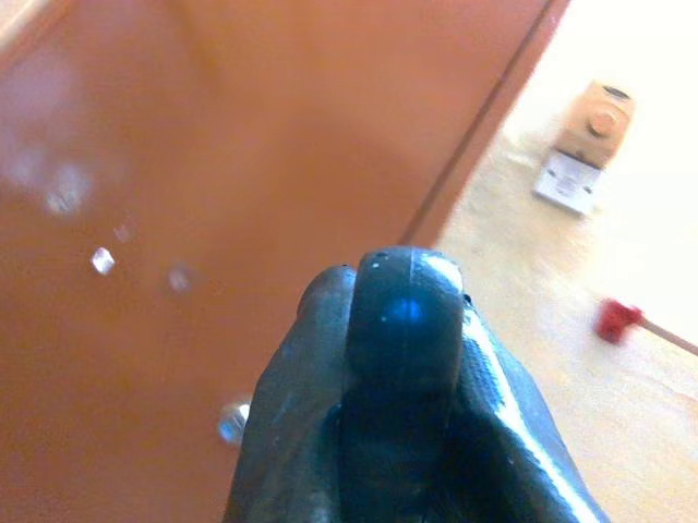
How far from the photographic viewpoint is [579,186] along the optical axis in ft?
2.38

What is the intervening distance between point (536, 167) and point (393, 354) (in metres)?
0.76

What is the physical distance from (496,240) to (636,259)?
0.22m

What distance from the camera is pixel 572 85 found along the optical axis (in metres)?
0.79

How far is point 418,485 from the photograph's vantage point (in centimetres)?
6.2

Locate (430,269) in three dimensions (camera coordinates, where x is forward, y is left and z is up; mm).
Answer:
(63, -12, -2)

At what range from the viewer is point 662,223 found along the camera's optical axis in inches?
27.76

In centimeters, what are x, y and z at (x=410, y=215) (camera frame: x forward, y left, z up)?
(65.3, -9.0, 6.1)

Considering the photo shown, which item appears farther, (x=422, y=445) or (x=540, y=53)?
(x=540, y=53)

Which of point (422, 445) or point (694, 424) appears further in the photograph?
point (694, 424)

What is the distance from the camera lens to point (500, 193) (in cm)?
72.5

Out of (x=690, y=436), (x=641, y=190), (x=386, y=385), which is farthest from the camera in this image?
(x=641, y=190)

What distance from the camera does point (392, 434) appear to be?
61mm

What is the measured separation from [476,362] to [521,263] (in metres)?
0.67

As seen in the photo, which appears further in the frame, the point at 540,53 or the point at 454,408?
the point at 540,53

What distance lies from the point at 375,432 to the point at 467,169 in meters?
0.65

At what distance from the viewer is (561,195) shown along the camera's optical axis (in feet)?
2.37

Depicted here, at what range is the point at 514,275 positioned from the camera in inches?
26.88

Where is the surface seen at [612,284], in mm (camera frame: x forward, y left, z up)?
(676, -405, -44)

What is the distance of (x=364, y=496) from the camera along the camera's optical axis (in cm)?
6.1

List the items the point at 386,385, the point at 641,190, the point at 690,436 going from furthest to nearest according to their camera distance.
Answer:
1. the point at 641,190
2. the point at 690,436
3. the point at 386,385
